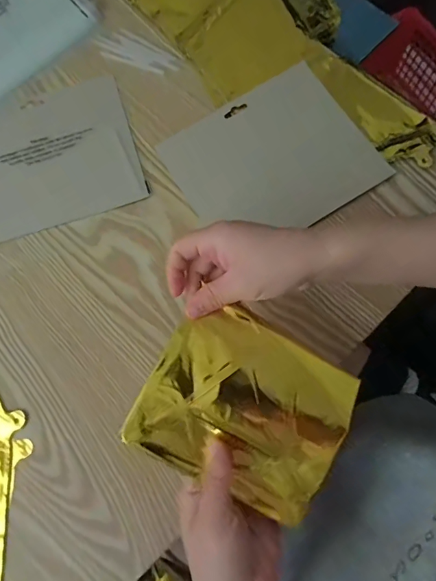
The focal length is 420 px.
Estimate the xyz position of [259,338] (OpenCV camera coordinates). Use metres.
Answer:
(0.031, 0.036, 0.320)

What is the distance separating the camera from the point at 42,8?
49.0 centimetres

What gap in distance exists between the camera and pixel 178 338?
318 millimetres

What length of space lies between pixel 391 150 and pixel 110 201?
29.5cm

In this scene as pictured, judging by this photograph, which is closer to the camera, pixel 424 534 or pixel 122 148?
pixel 424 534

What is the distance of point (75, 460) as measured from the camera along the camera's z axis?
1.227ft

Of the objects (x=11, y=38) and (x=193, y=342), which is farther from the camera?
(x=11, y=38)

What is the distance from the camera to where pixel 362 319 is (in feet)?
1.291

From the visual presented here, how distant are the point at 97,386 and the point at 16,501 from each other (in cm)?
11.3

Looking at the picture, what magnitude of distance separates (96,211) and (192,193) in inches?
3.99

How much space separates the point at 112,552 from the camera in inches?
13.99

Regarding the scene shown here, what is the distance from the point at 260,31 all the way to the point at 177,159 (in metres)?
0.184

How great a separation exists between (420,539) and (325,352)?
0.160 metres

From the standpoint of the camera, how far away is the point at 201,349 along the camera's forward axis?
31.4 centimetres

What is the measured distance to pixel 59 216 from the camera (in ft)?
1.418

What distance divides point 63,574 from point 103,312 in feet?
0.715

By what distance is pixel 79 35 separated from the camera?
1.585 feet

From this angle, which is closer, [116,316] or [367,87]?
[116,316]

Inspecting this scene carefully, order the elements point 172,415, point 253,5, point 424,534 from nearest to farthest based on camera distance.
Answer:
point 424,534, point 172,415, point 253,5

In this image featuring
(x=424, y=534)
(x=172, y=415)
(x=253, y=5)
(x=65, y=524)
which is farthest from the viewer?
(x=253, y=5)

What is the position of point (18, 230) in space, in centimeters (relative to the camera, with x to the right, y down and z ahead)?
(-20.4, -6.2, 42.8)

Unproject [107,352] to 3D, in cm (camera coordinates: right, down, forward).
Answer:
(-10.3, 5.7, 39.7)

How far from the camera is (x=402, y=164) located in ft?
1.404
